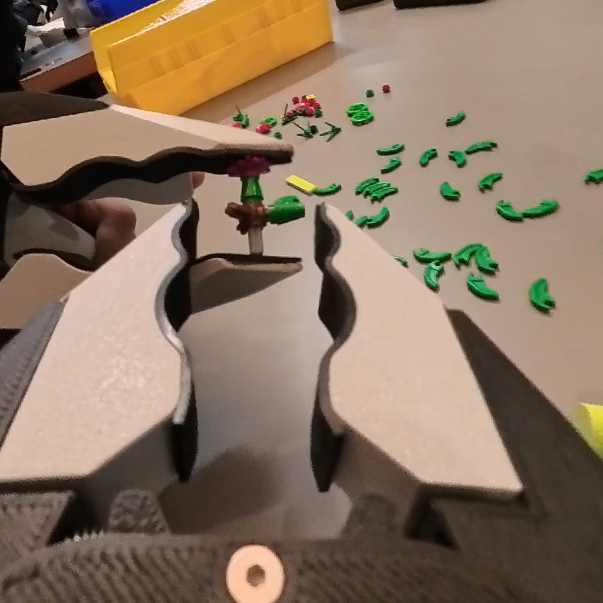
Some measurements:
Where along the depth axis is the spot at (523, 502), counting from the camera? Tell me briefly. Looks like 6.7 cm.
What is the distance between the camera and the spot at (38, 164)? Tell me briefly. Looks like 14.8 cm.
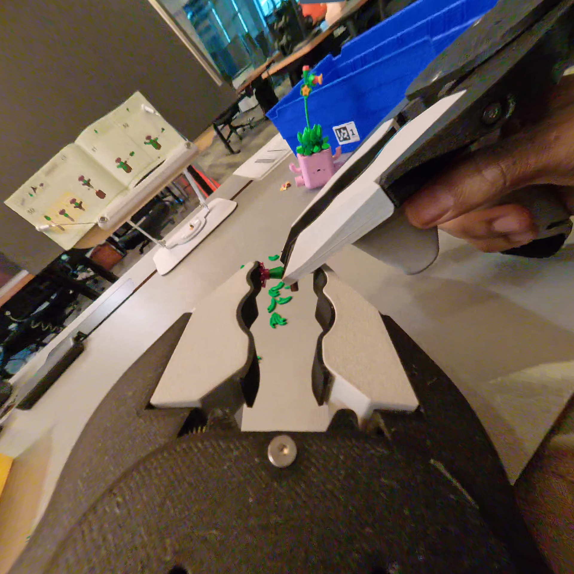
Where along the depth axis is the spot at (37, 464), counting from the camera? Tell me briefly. Looks like 31.5 cm.
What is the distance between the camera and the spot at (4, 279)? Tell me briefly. Looks like 184.4 cm.
